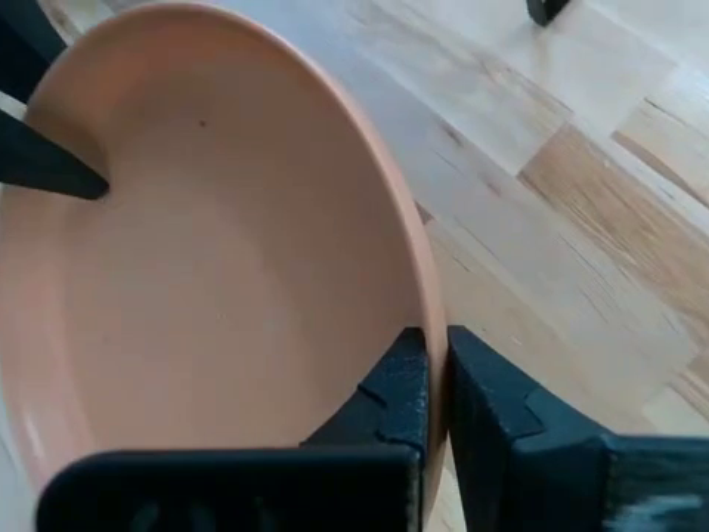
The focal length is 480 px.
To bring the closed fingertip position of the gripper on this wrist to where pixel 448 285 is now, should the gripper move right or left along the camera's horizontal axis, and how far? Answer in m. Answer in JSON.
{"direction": "right", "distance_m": 0.032}

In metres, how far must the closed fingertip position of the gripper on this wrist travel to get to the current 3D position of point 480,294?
0.14

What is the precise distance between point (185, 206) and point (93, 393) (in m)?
0.08

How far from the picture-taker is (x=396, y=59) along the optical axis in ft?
0.94

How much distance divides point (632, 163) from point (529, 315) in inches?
3.50

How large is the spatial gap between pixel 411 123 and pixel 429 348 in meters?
0.21

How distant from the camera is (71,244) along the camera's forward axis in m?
0.19

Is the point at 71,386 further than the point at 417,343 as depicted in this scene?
Yes

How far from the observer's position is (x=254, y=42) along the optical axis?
4.88 inches

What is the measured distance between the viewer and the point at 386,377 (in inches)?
3.08

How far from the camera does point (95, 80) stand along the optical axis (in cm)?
16.0

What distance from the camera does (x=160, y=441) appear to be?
0.17 m

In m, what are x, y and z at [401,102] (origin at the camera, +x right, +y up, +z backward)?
(0.028, 0.096, -0.281)

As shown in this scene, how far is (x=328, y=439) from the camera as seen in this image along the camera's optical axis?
6.0 centimetres

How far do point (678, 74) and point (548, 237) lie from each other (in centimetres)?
9.8

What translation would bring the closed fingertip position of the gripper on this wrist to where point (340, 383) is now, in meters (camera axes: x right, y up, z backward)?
(-0.022, -0.013, -0.021)

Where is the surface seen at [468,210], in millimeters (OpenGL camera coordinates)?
(62, 30, -254)

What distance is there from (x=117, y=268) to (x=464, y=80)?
200 mm

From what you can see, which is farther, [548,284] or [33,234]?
[548,284]

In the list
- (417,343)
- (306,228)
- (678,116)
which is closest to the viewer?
(417,343)

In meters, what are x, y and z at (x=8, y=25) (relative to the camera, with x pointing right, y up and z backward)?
(-0.109, 0.076, -0.160)

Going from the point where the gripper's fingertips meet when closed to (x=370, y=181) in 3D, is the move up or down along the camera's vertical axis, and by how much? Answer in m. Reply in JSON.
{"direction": "up", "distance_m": 0.039}

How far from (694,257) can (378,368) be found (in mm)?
195

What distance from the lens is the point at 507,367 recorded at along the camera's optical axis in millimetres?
81

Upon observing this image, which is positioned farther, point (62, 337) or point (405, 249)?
point (62, 337)

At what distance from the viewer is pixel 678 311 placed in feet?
0.67

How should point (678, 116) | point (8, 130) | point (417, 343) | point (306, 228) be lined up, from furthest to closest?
point (678, 116), point (8, 130), point (306, 228), point (417, 343)
